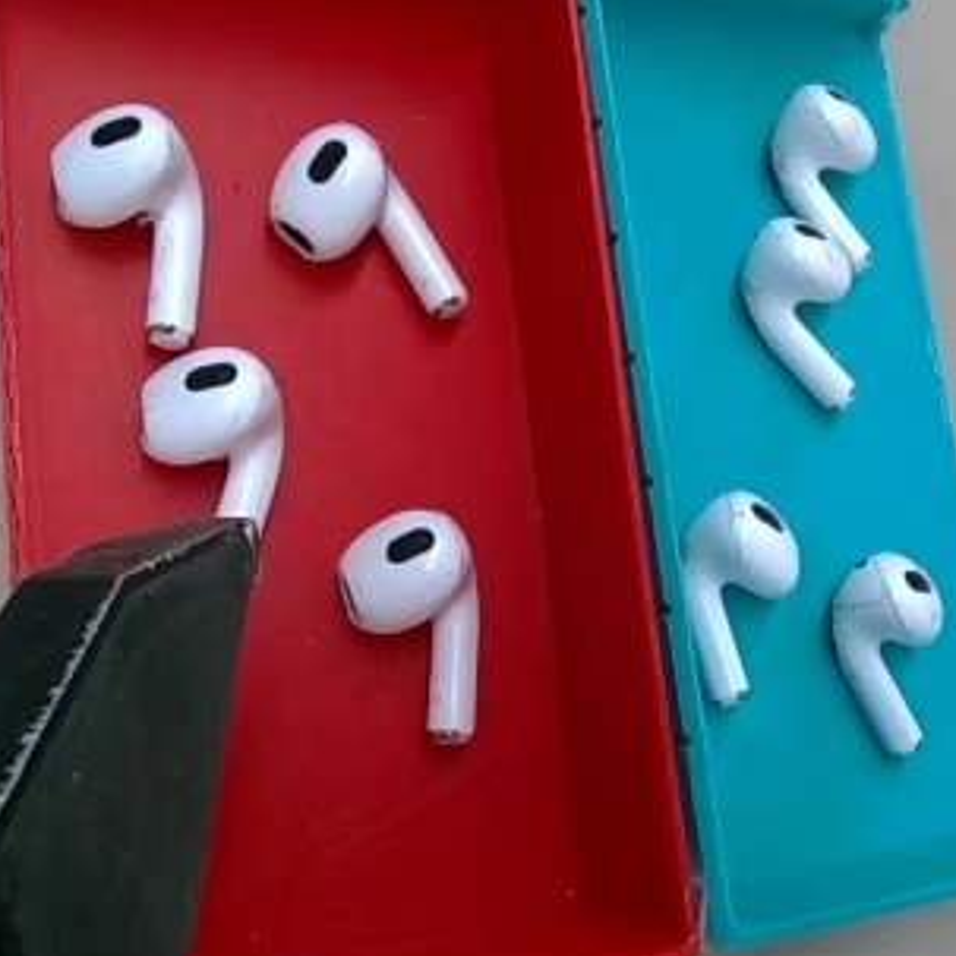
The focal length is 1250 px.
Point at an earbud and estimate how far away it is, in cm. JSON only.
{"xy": [124, 159], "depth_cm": 15.7}
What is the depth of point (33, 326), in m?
0.16
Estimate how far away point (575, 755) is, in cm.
17.3
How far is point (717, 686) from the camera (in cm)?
18.3
